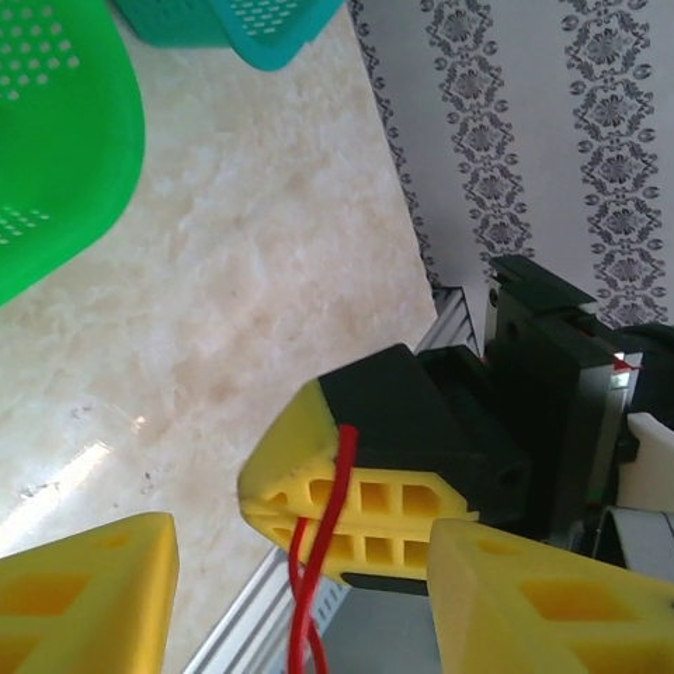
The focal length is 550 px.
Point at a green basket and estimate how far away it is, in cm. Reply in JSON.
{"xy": [2, 113], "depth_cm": 28.4}
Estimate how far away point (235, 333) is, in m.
0.445
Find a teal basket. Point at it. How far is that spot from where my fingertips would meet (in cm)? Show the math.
Where the fingertips would meet: at (304, 543), depth: about 9.4 cm
Teal basket: at (267, 31), depth: about 33.0 cm
Ahead = object depth - fingertip depth = 33.0 - 9.4 = 23.6 cm
Right of the fingertips: about -2.0 cm
Down from the fingertips: about -22.1 cm
Total distance = sqrt(ahead^2 + right^2 + down^2) = sqrt(23.6^2 + (-2.0)^2 + (-22.1)^2) = 32.4 cm
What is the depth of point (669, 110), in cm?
51.5
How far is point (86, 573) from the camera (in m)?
0.071
